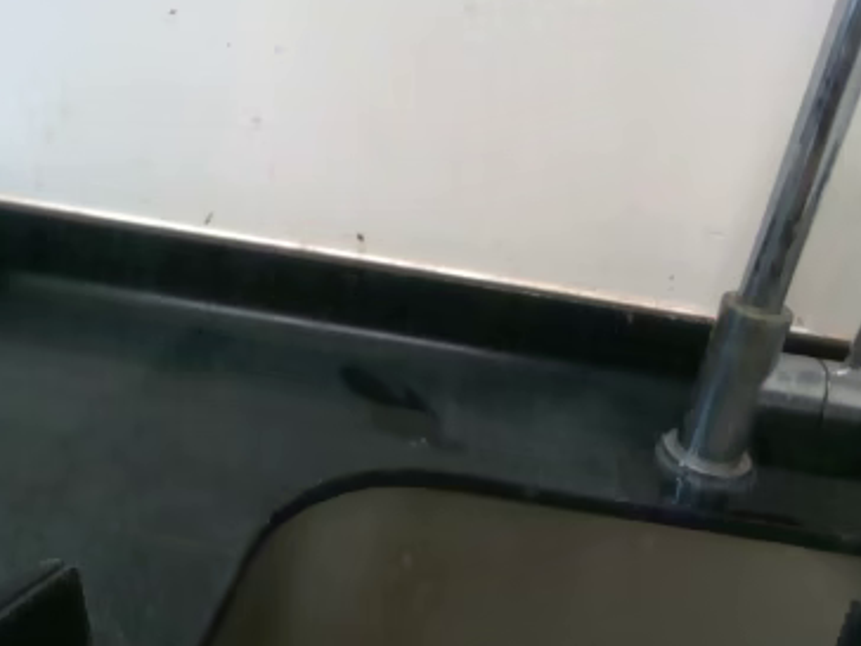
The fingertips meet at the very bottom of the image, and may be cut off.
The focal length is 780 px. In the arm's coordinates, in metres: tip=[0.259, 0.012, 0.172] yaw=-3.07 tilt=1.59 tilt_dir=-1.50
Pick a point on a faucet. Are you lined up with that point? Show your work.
Faucet: at (784, 223)
Spot straight below the gripper: below the picture
Gap right in the picture: about 0.155 m
Gap up in the picture: about 0.291 m
Picture right, in the arm's axes = (cos(yaw), sin(yaw)) = (cos(-3.07), sin(-3.07)) = (-0.997, -0.072)
Picture up, in the arm's axes = (-sin(yaw), cos(yaw)) = (0.072, -0.997)
Move = gap right * picture right + gap up * picture up = 0.155 * (-0.997, -0.072) + 0.291 * (0.072, -0.997) = (-0.134, -0.301) m
Target = tip + move = (0.259, 0.012) + (-0.134, -0.301) = (0.125, -0.289) m
Length of the move = sqrt((-0.134)^2 + (-0.301)^2) = 0.329 m
Lined up (within 0.02 m)? 0.329 >= 0.02, so no
